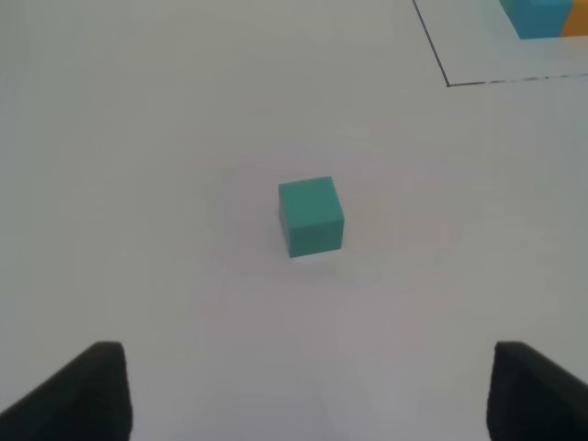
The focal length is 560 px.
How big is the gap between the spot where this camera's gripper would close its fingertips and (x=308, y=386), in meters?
0.237

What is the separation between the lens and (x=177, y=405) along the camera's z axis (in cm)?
34.0

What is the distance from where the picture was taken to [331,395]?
0.347 m

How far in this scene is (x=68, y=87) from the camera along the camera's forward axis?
506 millimetres

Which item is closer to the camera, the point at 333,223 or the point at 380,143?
the point at 333,223

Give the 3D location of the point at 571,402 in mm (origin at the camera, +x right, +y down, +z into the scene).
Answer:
(45, 30, 94)

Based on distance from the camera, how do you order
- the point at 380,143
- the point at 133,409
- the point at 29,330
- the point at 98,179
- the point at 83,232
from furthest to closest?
the point at 380,143 → the point at 98,179 → the point at 83,232 → the point at 29,330 → the point at 133,409

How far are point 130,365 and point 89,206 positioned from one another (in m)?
0.137

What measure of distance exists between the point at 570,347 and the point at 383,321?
0.123 metres

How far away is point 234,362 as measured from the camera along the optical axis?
35.8 cm

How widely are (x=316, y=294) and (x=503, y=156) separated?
0.212m

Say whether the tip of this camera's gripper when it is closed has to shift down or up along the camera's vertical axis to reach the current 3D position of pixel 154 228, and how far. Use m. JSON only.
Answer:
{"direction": "up", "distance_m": 0.027}

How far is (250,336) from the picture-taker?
36.8 cm

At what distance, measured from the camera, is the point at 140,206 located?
43.0 centimetres

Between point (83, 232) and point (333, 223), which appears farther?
point (83, 232)

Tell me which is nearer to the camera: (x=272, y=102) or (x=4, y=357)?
(x=4, y=357)

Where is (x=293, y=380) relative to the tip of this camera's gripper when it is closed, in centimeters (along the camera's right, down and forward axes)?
(-0.7, 6.8, 22.8)

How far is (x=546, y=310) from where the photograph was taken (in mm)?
388

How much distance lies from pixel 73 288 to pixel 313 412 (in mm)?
184

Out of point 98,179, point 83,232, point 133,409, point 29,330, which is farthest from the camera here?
point 98,179

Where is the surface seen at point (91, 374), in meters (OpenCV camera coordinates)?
(-0.038, 0.027, 0.102)

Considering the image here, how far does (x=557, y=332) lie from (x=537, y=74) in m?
0.278

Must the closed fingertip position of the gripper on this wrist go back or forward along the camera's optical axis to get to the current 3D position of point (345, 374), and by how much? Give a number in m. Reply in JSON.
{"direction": "forward", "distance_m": 0.232}

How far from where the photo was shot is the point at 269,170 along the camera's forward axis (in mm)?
456

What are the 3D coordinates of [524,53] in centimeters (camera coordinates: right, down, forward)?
(22.5, -17.0, 56.2)

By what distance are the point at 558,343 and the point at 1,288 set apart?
0.376 meters

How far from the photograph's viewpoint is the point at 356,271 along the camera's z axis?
1.316 feet
